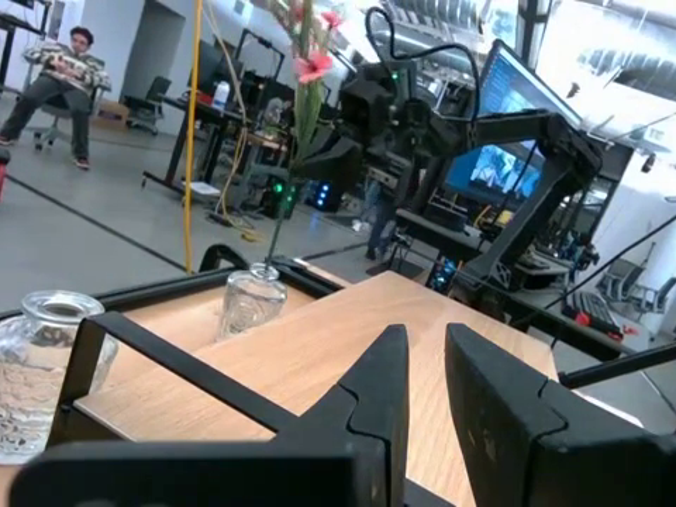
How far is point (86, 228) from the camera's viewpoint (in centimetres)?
296.8

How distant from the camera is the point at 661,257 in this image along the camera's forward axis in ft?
12.29

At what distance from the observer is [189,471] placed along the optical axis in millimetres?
36

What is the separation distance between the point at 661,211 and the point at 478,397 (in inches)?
184.82

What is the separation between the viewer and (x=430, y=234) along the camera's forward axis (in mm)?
1310

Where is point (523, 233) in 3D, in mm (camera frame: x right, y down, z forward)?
(299, -33, 709)

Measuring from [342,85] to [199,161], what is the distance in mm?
4013

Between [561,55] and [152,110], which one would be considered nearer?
[561,55]

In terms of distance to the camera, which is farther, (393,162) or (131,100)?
(131,100)

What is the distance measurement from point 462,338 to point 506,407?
0.094ft

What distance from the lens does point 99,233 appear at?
117.63 inches

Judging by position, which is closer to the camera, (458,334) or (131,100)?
(458,334)

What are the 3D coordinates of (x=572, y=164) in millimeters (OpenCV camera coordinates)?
(358, -137, 663)

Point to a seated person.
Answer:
[65,71]

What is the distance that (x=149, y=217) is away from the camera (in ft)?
11.64

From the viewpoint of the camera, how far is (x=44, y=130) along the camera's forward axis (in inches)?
164.89

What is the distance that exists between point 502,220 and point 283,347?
1.32m

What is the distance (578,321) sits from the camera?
1.08m
